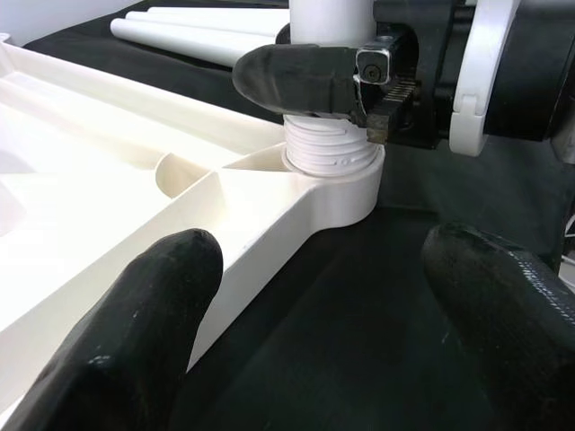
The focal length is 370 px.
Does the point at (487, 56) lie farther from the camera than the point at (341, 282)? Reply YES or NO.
NO
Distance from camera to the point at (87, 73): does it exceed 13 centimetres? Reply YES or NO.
YES
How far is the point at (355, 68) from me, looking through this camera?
12.4 centimetres
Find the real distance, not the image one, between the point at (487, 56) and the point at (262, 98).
8.6 centimetres
